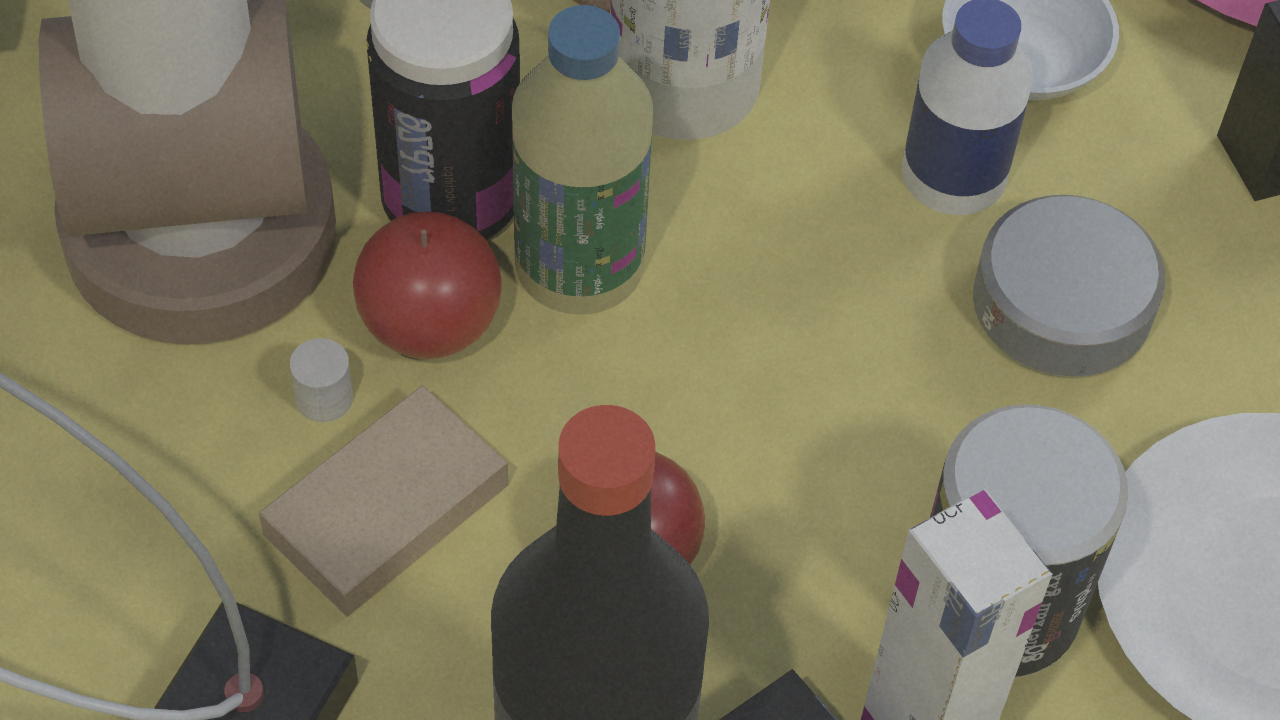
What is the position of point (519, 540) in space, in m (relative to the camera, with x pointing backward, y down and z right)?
(-1.081, 0.079, -0.053)

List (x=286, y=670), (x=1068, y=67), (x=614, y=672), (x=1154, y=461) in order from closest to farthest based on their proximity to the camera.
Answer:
(x=614, y=672), (x=286, y=670), (x=1154, y=461), (x=1068, y=67)

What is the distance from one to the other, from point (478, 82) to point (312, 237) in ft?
0.385

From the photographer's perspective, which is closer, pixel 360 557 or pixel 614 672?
pixel 614 672

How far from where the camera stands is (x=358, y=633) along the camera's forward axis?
3.456 feet

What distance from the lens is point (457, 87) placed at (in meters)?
1.067

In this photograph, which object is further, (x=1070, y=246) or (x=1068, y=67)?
(x=1068, y=67)

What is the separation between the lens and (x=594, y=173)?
1058mm

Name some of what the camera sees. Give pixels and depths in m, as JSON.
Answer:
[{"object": "jar", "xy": [445, 107], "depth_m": 1.071}]

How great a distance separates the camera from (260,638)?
1.018 metres

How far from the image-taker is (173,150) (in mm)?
1046

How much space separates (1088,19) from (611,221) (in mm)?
300

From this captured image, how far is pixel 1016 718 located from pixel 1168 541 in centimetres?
11.1

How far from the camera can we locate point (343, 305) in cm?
114.6

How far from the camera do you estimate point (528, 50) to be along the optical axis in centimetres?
123.4

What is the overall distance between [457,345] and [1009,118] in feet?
0.901

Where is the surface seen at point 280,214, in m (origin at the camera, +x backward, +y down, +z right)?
(-1.087, -0.064, -0.159)

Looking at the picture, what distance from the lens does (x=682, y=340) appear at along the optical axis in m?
1.141
